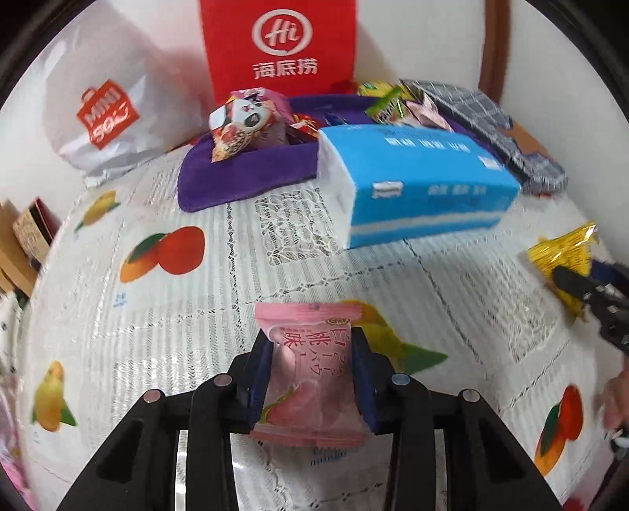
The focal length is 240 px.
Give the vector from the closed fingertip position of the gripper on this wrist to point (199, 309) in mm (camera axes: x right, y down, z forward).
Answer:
(-69, -12, 8)

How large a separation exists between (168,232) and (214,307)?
0.096 meters

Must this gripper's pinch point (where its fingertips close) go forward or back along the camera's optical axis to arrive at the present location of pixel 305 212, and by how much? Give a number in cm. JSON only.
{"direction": "forward", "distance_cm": 5.6}

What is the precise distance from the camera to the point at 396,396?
0.068 meters

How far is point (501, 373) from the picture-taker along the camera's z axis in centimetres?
10.2

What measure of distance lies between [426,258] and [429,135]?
102mm

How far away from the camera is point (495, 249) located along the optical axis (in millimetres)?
162

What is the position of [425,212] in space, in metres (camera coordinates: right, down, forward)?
(0.076, -0.040, 0.143)

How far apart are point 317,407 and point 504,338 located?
0.415 ft

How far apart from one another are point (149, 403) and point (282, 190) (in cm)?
18.8

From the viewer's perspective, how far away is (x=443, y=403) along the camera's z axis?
0.213 feet

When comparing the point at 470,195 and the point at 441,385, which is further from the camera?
the point at 470,195

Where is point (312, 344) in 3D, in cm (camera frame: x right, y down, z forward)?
(0.1, 3.1, 10.3)

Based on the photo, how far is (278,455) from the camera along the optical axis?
0.088 metres

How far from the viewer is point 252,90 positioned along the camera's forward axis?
22.2cm

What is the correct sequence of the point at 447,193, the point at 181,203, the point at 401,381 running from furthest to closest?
the point at 181,203
the point at 447,193
the point at 401,381

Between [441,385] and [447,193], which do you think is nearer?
[441,385]

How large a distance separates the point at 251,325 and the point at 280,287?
0.097ft

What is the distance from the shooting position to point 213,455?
4.3 cm

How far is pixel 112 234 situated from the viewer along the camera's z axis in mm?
187

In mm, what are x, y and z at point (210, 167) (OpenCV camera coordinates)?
(-84, -89, 177)

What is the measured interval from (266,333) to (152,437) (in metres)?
0.071

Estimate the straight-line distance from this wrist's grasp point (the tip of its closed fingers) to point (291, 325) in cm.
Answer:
2.4

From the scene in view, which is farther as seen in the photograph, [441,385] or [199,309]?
[199,309]

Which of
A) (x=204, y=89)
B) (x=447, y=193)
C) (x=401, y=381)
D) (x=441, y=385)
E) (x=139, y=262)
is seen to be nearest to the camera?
(x=401, y=381)

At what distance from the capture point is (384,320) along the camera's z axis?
0.132m

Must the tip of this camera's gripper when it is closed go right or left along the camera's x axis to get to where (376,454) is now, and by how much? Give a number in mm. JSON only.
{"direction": "right", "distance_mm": 31}
